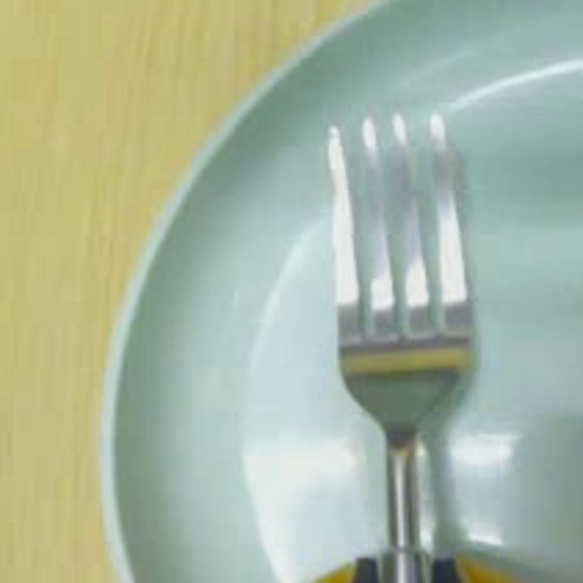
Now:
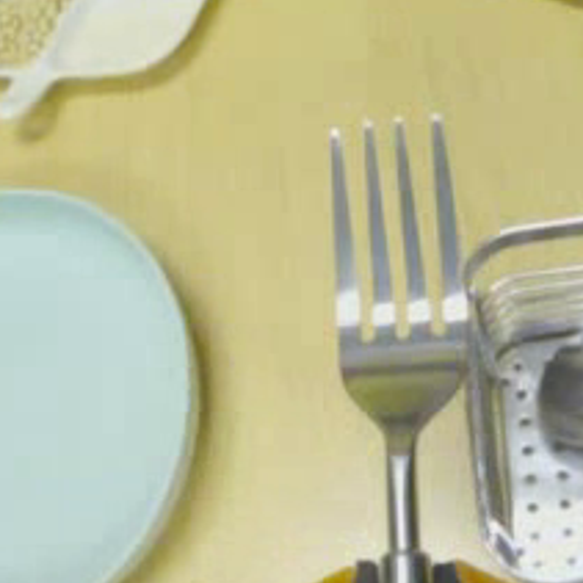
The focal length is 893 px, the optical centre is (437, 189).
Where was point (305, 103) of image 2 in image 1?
out of view
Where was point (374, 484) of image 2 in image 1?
out of view
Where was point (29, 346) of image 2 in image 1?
out of view
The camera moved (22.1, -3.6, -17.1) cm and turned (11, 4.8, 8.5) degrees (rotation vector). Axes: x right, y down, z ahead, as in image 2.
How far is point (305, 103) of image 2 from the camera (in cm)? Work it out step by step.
Same point in image 1: out of view, so can't triangulate
Depth ≈ 40.0 cm
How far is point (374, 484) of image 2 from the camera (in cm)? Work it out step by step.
Same point in image 1: out of view, so can't triangulate
Depth ≈ 29.4 cm
